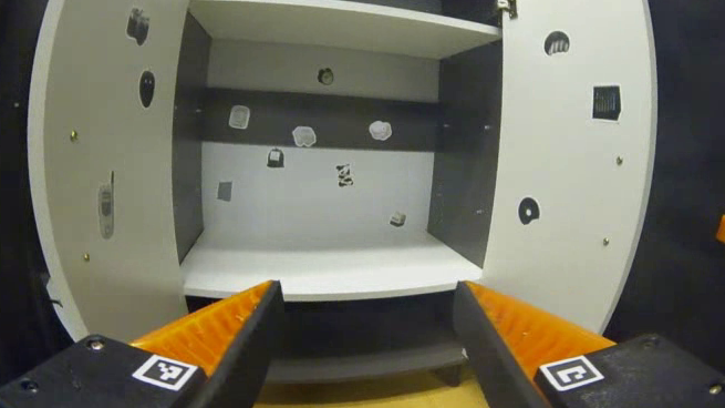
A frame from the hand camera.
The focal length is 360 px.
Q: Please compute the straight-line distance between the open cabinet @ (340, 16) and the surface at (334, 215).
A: around 45.1 cm
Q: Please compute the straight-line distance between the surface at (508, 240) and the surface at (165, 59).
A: around 50.8 cm
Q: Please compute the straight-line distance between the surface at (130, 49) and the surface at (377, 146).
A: around 55.4 cm
